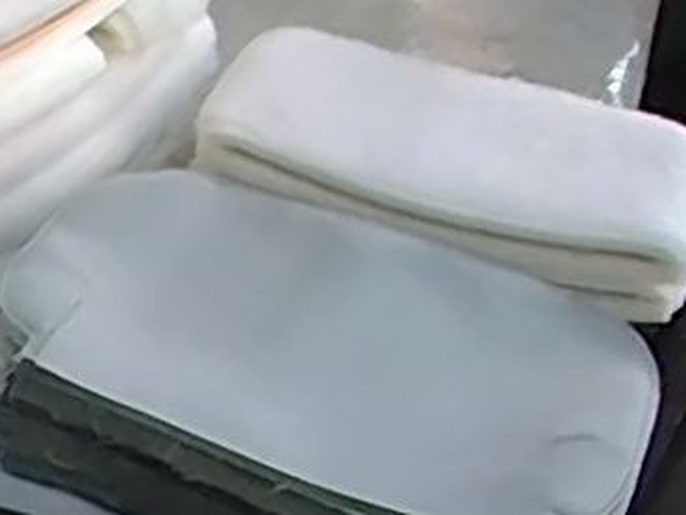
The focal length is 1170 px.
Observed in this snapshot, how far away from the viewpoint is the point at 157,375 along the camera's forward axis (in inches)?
31.63

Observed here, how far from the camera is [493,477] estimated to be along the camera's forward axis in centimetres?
77.6

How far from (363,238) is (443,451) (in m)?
0.216

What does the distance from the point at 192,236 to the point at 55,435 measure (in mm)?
175

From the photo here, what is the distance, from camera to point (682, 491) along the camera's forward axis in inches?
70.73

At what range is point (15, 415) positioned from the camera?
82.8 cm

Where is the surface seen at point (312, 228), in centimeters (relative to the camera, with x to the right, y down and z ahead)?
(-2.3, -2.2, 89.5)

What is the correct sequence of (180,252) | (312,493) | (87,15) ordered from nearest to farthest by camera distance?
(312,493) < (180,252) < (87,15)

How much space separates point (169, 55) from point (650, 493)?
1.079 m

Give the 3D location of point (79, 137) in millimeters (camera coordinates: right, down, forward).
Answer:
(-237, -108, 1048)

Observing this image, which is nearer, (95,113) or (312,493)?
(312,493)

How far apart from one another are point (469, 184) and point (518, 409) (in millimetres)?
265

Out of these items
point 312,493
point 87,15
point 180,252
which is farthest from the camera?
point 87,15

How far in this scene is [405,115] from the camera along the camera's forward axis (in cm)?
103.1

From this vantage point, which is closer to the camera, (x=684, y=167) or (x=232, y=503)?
(x=232, y=503)

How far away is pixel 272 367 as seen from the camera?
80.5cm

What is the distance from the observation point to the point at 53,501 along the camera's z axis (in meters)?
0.852

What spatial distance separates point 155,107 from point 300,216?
28.5 centimetres

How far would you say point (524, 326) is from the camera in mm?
881

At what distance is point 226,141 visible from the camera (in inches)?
41.24

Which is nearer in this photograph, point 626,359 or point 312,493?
point 312,493

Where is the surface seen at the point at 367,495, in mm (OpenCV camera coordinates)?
(16, 157, 770)

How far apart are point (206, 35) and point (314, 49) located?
116 mm
